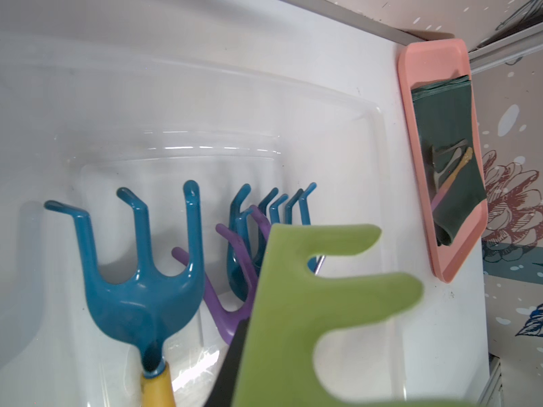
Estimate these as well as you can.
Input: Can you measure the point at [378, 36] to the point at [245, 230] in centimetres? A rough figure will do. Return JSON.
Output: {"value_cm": 32}
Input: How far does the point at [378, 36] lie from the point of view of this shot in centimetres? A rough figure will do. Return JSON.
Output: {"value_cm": 32}
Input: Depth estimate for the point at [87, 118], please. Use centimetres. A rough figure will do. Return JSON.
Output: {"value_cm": 14}
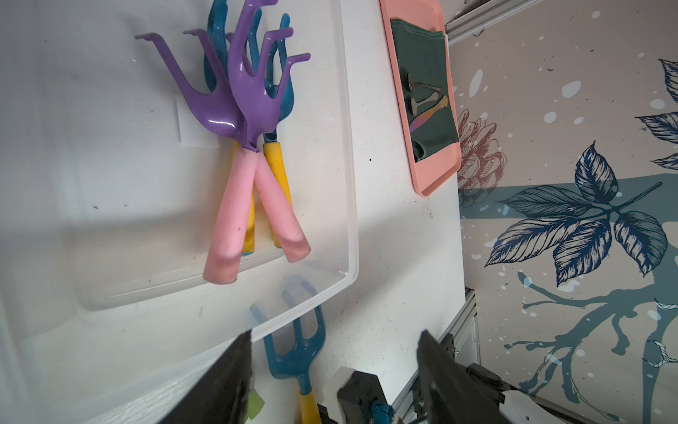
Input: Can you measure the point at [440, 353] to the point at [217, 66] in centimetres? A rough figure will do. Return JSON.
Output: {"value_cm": 23}
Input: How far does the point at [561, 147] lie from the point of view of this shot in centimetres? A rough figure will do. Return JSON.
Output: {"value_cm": 57}
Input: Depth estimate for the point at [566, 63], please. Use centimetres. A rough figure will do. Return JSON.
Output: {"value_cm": 54}
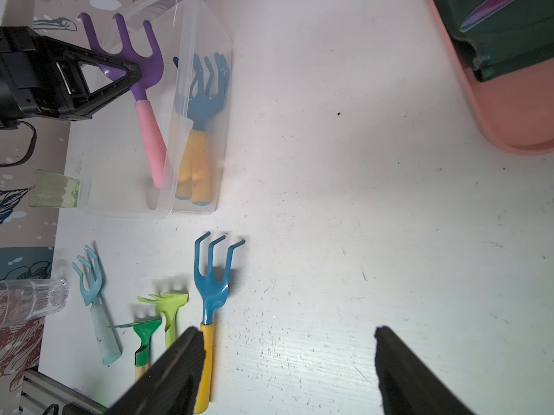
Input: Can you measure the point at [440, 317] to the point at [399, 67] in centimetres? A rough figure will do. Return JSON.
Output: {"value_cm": 24}
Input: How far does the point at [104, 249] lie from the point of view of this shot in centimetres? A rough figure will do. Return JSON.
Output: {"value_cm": 47}
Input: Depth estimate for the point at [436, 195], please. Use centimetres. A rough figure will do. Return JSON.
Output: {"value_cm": 22}
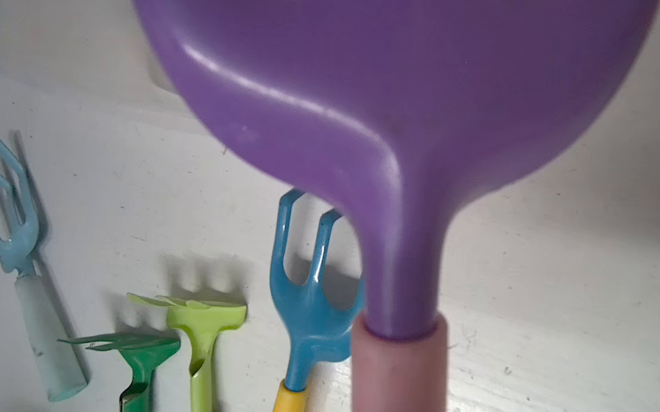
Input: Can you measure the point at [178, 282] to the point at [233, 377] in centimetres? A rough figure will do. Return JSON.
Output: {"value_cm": 8}
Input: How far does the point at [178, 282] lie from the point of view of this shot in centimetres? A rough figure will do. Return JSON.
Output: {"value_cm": 31}
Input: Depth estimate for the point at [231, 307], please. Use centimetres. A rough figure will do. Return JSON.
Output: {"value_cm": 27}
